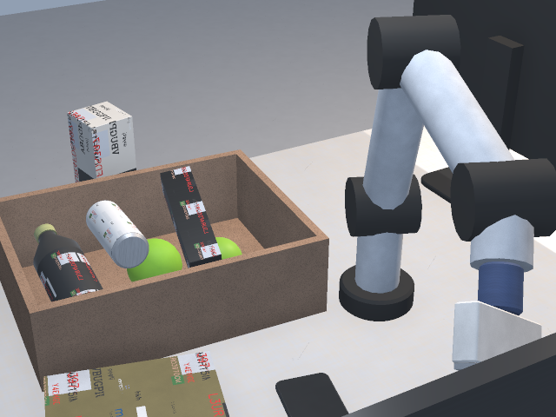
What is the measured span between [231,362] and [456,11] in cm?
73.3

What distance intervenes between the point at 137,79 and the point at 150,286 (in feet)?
11.567

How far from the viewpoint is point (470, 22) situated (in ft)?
4.995

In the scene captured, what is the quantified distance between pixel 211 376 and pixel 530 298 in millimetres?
492

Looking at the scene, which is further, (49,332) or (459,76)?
(49,332)

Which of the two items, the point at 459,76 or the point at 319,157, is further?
the point at 319,157

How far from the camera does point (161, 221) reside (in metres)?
1.449

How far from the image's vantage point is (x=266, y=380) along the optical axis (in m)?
1.163

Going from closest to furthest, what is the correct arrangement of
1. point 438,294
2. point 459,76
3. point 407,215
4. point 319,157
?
point 459,76 → point 407,215 → point 438,294 → point 319,157

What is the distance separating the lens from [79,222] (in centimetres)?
138.7

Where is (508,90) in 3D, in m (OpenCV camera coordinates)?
(0.365, -0.186, 1.453)

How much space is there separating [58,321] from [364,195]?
0.416 m

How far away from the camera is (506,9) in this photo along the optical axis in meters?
1.442

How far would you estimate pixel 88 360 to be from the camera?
1.150 m

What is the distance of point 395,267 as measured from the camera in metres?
1.259

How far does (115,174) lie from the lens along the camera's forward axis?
4.664ft

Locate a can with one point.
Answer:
(117, 234)

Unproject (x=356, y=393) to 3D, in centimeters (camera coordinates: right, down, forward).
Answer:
(9.8, 23.0, 114.1)
